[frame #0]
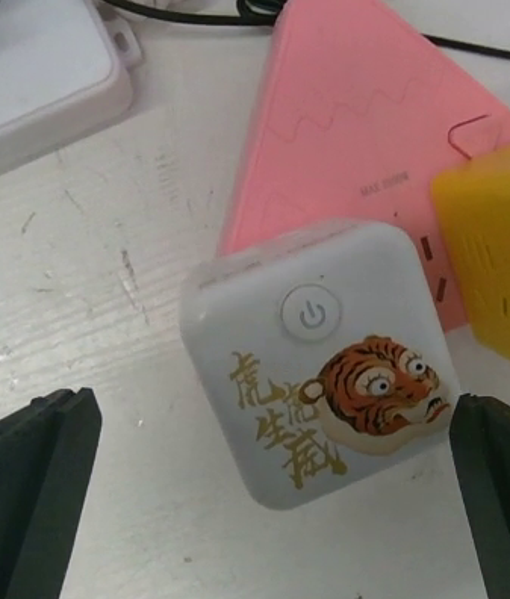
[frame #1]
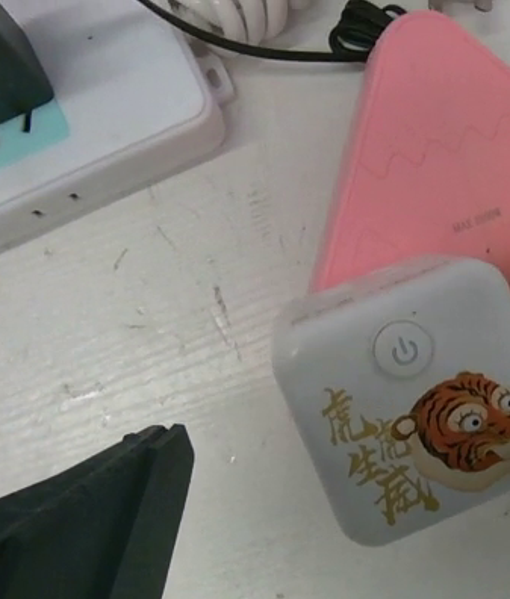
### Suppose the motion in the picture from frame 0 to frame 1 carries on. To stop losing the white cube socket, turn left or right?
right

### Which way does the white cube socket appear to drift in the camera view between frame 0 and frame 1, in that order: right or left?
right

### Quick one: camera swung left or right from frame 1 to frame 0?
right

